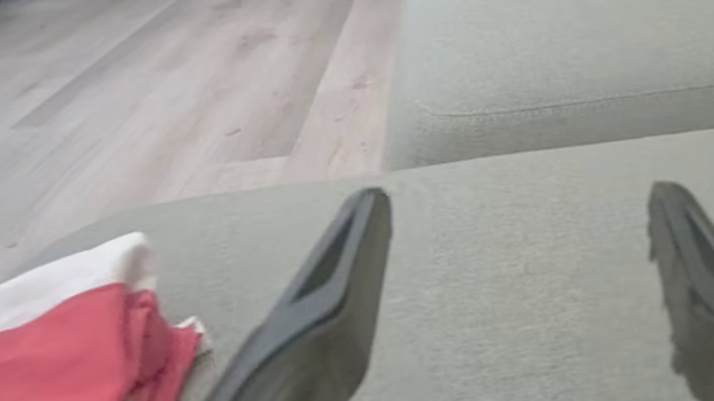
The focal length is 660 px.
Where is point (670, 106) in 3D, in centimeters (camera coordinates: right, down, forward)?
(28.8, -8.6, 56.1)

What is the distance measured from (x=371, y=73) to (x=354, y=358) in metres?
1.634

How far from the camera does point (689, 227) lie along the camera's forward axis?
0.088 meters

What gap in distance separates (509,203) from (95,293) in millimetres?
212

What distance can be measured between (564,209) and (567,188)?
2.7 centimetres

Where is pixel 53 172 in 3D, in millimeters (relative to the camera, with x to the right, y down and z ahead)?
(-603, -62, 1503)

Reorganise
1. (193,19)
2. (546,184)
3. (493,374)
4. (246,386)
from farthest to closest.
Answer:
1. (193,19)
2. (546,184)
3. (493,374)
4. (246,386)

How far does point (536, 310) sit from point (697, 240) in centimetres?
21.4

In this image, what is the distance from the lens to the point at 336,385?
84mm

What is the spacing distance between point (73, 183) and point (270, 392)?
1466mm

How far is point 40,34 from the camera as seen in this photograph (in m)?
2.565

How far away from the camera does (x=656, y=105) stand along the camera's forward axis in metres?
0.563

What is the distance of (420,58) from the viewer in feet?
2.368

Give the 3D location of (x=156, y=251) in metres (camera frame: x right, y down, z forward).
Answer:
(-0.114, 0.029, 0.428)

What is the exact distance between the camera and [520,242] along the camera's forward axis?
342mm

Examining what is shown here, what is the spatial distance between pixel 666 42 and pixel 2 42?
2486mm

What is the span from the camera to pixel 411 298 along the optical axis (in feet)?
1.057

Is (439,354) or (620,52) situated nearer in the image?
(439,354)

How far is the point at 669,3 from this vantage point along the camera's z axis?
65.7 centimetres

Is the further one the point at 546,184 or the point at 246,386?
the point at 546,184

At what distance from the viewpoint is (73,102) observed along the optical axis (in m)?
1.856

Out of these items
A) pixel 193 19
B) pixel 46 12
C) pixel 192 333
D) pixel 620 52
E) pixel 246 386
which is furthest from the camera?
pixel 46 12

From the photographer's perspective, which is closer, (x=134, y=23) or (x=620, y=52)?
(x=620, y=52)
